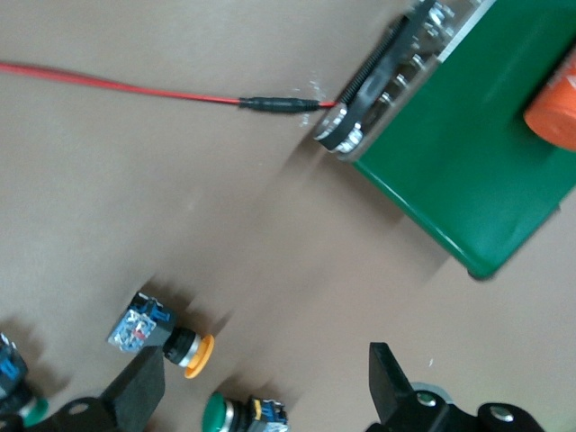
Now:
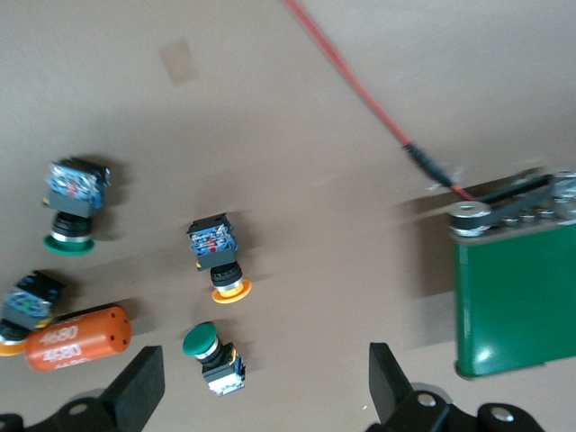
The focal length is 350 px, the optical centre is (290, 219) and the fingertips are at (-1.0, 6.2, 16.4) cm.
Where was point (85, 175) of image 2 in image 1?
out of view
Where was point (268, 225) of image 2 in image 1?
[186, 272]
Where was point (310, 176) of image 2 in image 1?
[179, 204]
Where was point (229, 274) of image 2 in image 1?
[177, 346]
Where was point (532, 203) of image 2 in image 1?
[391, 65]
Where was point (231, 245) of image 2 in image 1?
[156, 320]
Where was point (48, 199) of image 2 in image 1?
out of view
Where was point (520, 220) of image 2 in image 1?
[397, 88]
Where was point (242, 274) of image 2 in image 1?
[197, 334]
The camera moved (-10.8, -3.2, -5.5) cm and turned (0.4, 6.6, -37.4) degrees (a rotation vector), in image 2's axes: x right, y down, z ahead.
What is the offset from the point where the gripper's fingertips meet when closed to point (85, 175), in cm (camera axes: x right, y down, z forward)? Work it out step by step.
Same point in image 1: out of view, so can't triangulate
Depth ≈ 27.8 cm
Right of the camera ≈ -16.5 cm
Down from the camera ≈ -3.5 cm
From the fingertips = (right, down, depth) - fingertips = (-16.5, -3.5, 27.8) - (-1.0, 6.2, 16.4) = (-15.5, -9.7, 11.4) cm
Is that point where the fingertips would close? no
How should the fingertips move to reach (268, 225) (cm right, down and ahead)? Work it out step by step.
Same point in image 1: (186, 272)
Lens distortion: small
With the camera's turn undone = (186, 272) rotated by (-0.4, -6.6, 37.4) degrees = (131, 186)
Shift in x = 131 - 268 = -137 px
Pixels from centre = 131 - 290 = -159 px
Depth = (focal length · move right - pixels from centre · move ahead) / shift = (350 · (-10.8) - (-159) · (-5.5)) / (-137) = (-3780 - 874.5) / (-137) = -4654.5 / (-137) = 34.0 cm
Right of the camera = (x - centre x) · depth / focal length = (268 - 290) · 34.0 / 350 = -2.1 cm
Down from the camera = (y - centre y) · depth / focal length = (225 - 219) · 34.0 / 350 = 0.6 cm
From the fingertips = (right, down, depth) - fingertips = (-2.1, 0.6, 34.0) - (-1.0, 6.2, 16.4) = (-1.1, -5.6, 17.6) cm
Is that point where the fingertips would close? no
